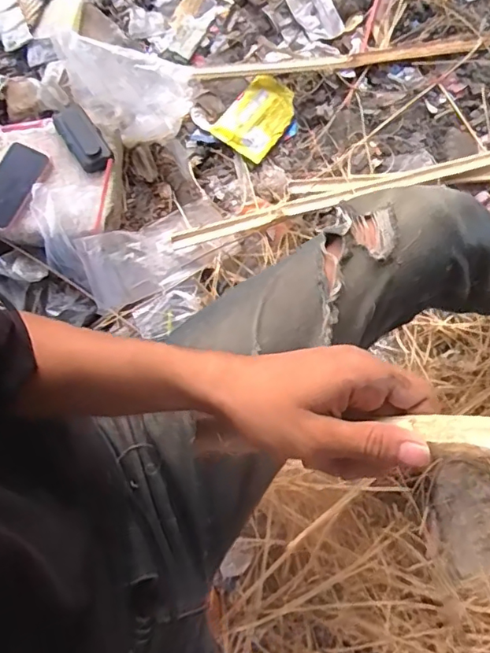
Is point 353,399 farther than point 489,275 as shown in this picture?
No

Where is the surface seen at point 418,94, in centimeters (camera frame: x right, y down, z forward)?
(30.2, -40.4, 88.1)

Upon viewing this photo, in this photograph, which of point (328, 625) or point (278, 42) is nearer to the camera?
point (328, 625)

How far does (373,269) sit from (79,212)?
0.473 m

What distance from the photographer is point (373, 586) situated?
0.792m

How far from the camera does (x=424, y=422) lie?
0.309m

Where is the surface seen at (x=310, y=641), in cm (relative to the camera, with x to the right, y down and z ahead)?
(9.5, 44.4, 80.6)

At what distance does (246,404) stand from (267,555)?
1.780 ft

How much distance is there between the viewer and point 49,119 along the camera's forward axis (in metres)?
0.865

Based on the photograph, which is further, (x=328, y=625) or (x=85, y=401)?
(x=328, y=625)

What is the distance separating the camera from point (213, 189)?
0.880 m

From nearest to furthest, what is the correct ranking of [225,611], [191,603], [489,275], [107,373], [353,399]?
[353,399]
[107,373]
[191,603]
[489,275]
[225,611]

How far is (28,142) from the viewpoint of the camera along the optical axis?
0.792m

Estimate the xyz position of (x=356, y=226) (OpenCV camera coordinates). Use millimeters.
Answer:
(109, -99, 509)

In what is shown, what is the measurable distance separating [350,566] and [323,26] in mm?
868

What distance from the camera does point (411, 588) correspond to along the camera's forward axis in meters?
0.800

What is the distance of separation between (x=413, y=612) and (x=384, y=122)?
76.1 cm

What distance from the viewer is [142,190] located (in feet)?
2.890

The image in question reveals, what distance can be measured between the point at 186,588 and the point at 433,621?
460mm

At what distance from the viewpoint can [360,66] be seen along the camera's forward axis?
88.7 cm

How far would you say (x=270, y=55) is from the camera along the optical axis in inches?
35.57

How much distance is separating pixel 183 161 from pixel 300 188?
194 millimetres

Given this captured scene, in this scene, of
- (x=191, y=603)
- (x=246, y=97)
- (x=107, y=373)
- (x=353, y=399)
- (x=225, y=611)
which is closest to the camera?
(x=353, y=399)
